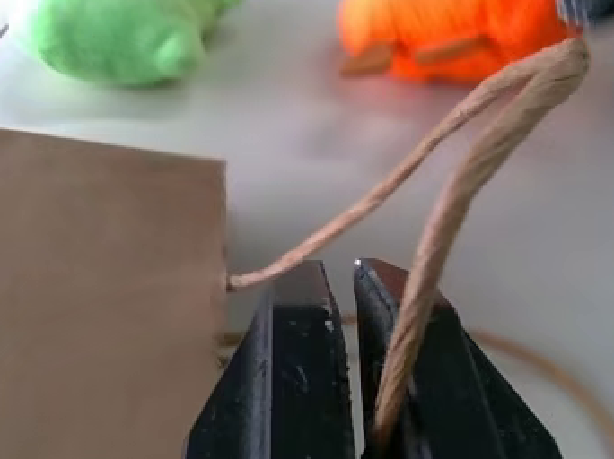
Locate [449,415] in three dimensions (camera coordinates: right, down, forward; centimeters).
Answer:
(1.3, 1.7, 6.5)

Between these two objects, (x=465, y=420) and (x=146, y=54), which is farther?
(x=146, y=54)

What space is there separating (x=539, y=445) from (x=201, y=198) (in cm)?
14.9

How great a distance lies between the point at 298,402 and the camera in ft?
0.212

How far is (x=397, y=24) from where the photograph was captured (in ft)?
0.847

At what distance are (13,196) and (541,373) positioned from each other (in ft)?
0.468

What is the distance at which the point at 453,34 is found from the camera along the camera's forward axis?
248 millimetres

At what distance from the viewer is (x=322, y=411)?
2.52 inches

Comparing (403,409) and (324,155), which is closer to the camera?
(403,409)

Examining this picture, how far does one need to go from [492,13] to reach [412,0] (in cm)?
3.0

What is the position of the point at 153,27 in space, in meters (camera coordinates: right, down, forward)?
(-0.059, -0.078, 0.272)

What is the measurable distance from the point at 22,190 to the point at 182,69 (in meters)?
0.110

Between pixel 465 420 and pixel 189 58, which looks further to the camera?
pixel 189 58

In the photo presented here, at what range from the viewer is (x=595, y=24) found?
6.23 inches

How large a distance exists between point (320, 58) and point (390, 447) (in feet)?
0.823

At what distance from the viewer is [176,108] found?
0.288m

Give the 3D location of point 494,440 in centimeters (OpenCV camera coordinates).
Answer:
(1.7, 1.9, 6.4)

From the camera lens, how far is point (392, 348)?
7.1 centimetres

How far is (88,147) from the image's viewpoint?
20.5 centimetres

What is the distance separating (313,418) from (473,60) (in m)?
0.211

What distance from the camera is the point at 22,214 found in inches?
7.13
